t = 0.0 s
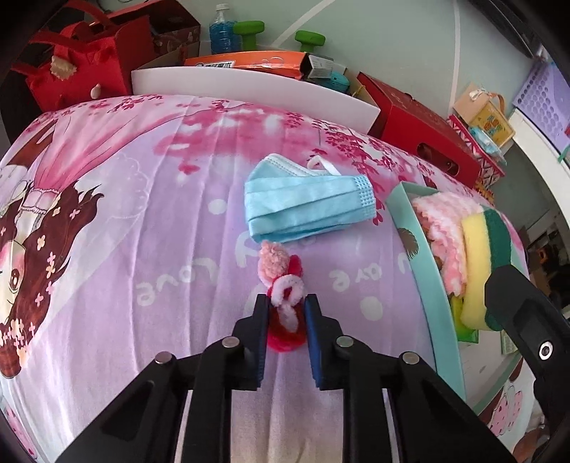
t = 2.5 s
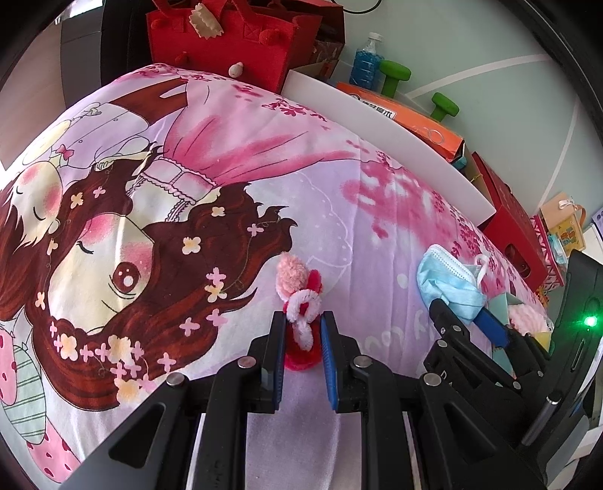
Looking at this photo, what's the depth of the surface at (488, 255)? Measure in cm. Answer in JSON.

{"estimate_cm": 26.5}

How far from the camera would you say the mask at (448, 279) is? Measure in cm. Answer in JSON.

{"estimate_cm": 16.4}

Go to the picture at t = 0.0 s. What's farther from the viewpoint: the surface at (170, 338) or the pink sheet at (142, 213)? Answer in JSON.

{"estimate": "pink sheet at (142, 213)"}

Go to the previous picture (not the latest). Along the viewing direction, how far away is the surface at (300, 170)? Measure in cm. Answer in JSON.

{"estimate_cm": 16.0}

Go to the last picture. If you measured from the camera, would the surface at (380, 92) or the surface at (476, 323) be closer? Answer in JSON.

{"estimate": "surface at (476, 323)"}

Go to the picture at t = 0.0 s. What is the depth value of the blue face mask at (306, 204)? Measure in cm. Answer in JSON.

{"estimate_cm": 13.5}

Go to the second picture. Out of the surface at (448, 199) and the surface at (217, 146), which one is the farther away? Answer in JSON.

{"estimate": "surface at (448, 199)"}

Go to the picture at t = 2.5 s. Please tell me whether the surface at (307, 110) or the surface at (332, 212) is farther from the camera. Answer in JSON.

{"estimate": "surface at (307, 110)"}

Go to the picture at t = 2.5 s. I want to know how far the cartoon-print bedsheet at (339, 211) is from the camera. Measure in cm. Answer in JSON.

{"estimate_cm": 18.5}

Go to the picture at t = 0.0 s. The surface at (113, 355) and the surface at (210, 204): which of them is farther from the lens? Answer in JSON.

{"estimate": "surface at (210, 204)"}

